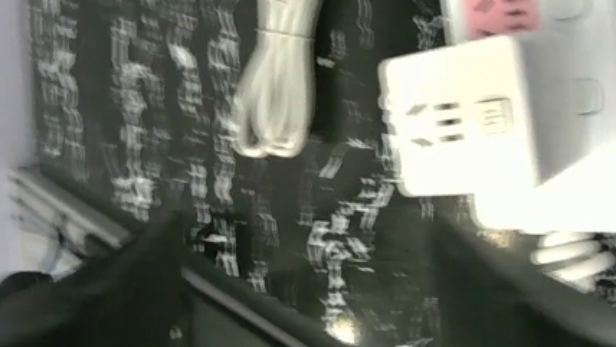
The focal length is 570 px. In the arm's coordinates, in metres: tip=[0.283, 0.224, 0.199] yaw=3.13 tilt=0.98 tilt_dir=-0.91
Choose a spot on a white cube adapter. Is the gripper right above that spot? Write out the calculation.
White cube adapter: at (465, 123)
Spot straight below the gripper: (476, 168)
Offset right in the image ≈ -0.005 m
Offset up in the image ≈ 0.018 m
Image right, in the arm's axes = (cos(yaw), sin(yaw)) = (cos(3.13), sin(3.13)) = (-1.000, 0.012)
Image up, in the arm's axes = (-sin(yaw), cos(yaw)) = (-0.012, -1.000)
Move = offset right × image right + offset up × image up = -0.005 × (-1.000, 0.012) + 0.018 × (-0.012, -1.000) = (0.005, -0.018) m
New position = tip + move = (0.283, 0.224) + (0.005, -0.018) = (0.288, 0.206) m
Distance to move = √(0.005² + (-0.018)²) = 0.019 m
Lined up (within 0.02 m)? 0.019 < 0.02, so yes
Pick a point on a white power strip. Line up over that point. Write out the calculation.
White power strip: at (595, 15)
Spot straight below the gripper: (476, 168)
Offset right in the image ≈ 0.022 m
Offset up in the image ≈ 0.060 m
Image right, in the arm's axes = (cos(yaw), sin(yaw)) = (cos(3.13), sin(3.13)) = (-1.000, 0.012)
Image up, in the arm's axes = (-sin(yaw), cos(yaw)) = (-0.012, -1.000)
Move = offset right × image right + offset up × image up = 0.022 × (-1.000, 0.012) + 0.060 × (-0.012, -1.000) = (-0.023, -0.060) m
New position = tip + move = (0.283, 0.224) + (-0.023, -0.060) = (0.260, 0.164) m
Distance to move = √((-0.023)² + (-0.060)²) = 0.064 m
Lined up to begin with (within 0.02 m)? 0.064 ≥ 0.02, so no
